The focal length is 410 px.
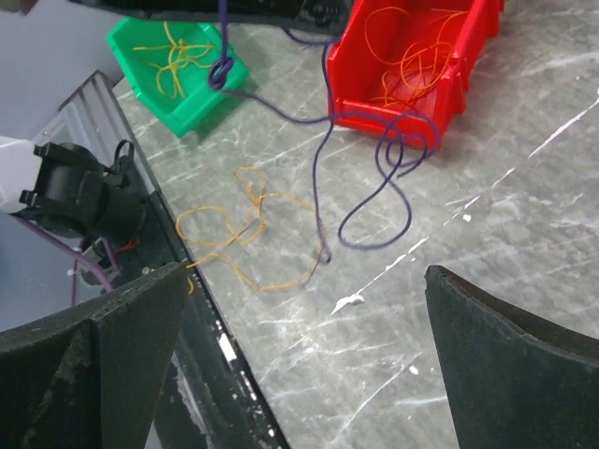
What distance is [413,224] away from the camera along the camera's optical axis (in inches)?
14.97

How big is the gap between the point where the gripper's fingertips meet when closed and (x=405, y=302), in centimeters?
23.9

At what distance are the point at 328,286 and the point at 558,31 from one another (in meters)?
0.330

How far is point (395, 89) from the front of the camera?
1.399 ft

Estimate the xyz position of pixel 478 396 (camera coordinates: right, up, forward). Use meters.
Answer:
(0.044, -0.042, 0.098)

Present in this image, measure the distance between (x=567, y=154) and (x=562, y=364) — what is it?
13.56 inches

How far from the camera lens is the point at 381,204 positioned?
400mm

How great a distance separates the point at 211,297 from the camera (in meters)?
0.457

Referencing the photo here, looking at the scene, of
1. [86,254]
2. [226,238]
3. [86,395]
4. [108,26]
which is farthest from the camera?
[108,26]

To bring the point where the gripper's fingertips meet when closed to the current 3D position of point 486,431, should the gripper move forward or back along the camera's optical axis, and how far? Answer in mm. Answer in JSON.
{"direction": "back", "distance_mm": 57}

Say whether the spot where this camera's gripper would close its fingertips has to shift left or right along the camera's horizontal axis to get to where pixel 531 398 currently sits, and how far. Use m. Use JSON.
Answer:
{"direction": "right", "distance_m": 0.041}

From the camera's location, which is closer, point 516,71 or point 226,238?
point 516,71

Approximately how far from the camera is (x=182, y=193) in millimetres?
520

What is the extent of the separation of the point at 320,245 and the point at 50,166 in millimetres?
276

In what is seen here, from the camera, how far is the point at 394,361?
35.2 cm

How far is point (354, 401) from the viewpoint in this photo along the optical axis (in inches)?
14.07

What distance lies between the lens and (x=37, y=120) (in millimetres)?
687

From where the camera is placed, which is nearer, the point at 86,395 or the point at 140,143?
the point at 86,395

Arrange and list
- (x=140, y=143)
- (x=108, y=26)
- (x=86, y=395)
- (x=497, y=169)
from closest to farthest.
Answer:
(x=86, y=395)
(x=497, y=169)
(x=140, y=143)
(x=108, y=26)

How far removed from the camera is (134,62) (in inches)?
21.20

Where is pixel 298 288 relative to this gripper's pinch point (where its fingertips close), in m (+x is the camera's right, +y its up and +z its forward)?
(-0.003, -0.047, 0.263)

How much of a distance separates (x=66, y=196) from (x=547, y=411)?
444mm

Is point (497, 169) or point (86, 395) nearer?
point (86, 395)

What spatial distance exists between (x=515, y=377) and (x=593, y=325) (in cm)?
28.8

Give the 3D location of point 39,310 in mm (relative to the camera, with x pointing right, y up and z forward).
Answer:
(-353, -117, 567)

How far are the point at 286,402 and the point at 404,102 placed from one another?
0.320 metres

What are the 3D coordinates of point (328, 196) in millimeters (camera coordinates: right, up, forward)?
(31, 29, 427)
